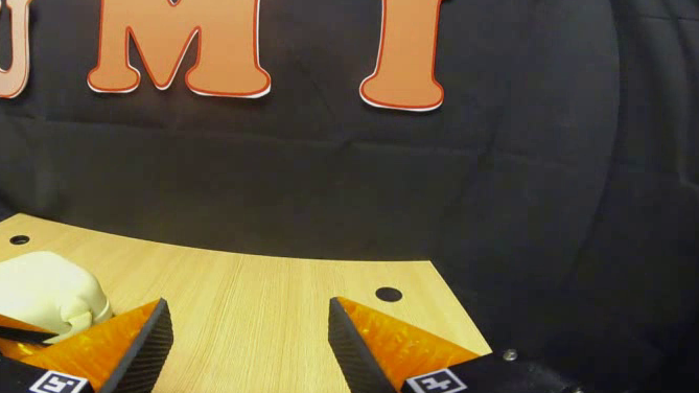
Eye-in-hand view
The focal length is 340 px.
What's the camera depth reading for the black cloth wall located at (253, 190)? Looks like 609 millimetres.
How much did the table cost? The photo can't tell.
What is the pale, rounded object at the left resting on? The light wooden tabletop
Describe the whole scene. A gripper with two orange and black fingers reaches over a light wooden tabletop, with a pale, rounded object at the left. Behind it hangs a dark backdrop with large orange letters along the top, partly cut off by the edge of the photo.
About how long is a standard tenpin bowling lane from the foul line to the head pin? It is about 18 metres, or 60 feet, long.
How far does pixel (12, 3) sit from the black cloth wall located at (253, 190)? About 728 millimetres apart.
